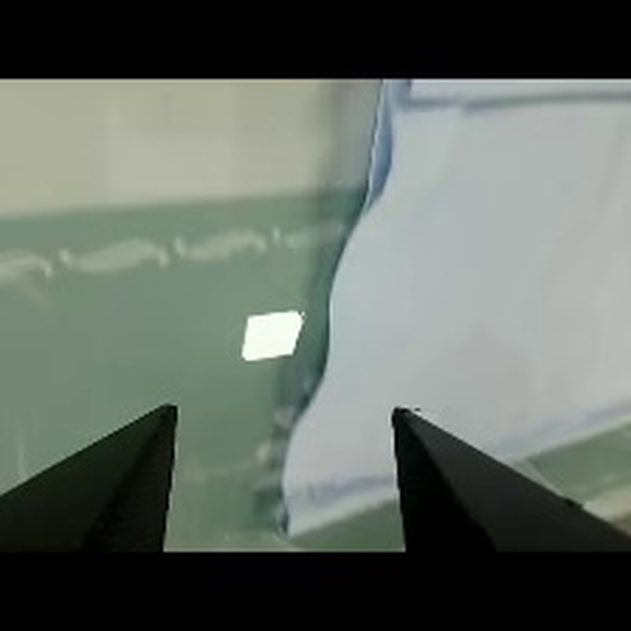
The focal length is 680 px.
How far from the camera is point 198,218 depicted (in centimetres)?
22.8

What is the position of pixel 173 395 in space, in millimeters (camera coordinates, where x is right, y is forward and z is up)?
(-47, 264, -27)

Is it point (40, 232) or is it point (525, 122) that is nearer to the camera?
point (40, 232)

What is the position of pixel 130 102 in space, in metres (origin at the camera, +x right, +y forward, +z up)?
(-0.048, 0.199, 0.066)

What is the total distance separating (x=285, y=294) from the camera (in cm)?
26.4

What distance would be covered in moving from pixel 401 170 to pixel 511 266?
9.2cm

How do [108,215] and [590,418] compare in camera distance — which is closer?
[108,215]

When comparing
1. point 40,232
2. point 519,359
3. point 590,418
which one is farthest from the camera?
point 590,418

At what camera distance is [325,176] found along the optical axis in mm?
244

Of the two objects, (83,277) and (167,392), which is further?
(167,392)

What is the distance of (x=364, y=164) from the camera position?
0.818ft

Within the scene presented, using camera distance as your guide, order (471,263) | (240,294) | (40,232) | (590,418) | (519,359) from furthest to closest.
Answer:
(590,418)
(519,359)
(471,263)
(240,294)
(40,232)

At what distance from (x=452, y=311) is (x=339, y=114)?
0.12 meters

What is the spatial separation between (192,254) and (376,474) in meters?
0.18

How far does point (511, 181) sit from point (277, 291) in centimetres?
11.4

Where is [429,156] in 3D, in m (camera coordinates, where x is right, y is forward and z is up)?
(0.052, 0.261, 0.066)

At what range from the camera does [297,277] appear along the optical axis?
26.2 centimetres

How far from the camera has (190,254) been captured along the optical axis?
0.23 meters

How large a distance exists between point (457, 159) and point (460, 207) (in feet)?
0.07

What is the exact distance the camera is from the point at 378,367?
1.024 ft

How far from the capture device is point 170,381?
0.852ft

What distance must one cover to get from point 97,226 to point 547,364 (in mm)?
270

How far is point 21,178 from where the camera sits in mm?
196
